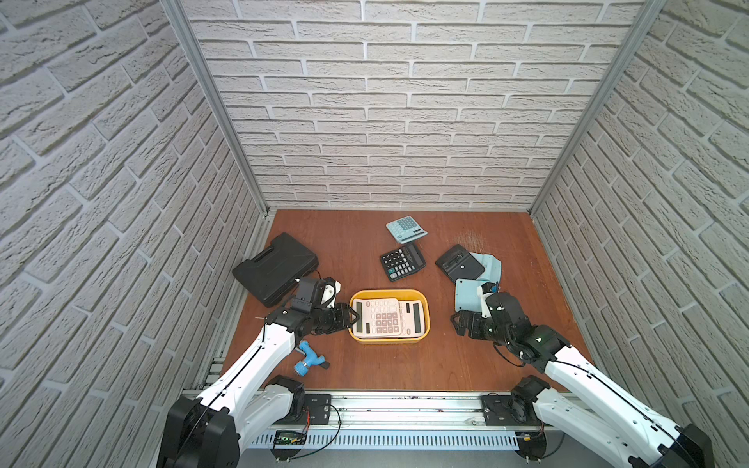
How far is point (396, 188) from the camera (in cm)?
118.9
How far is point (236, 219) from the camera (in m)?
1.051
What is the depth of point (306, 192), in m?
1.208
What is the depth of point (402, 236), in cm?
110.7
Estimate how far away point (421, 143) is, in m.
1.026
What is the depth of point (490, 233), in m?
1.154
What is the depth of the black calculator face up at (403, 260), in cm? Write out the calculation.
Real span ≈ 14.6 cm
Edge pixels: (385, 269), (421, 252)
Span in pixels = √((421 − 385)² + (269 − 252)²) = 40 px
Focal length ≈ 280 px
Distance = focal length × real span / span in pixels = 280 × 14.6 / 40 = 102.2 cm
